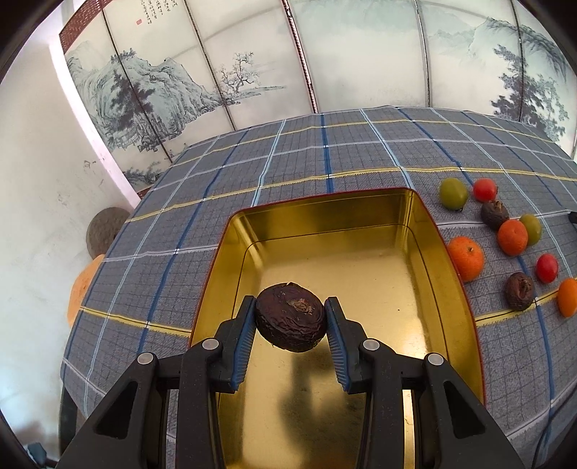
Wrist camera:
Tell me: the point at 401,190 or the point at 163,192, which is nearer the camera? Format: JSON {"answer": "point at 401,190"}
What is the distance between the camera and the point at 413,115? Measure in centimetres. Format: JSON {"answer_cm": 40.6}
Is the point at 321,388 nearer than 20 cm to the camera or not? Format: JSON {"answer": true}
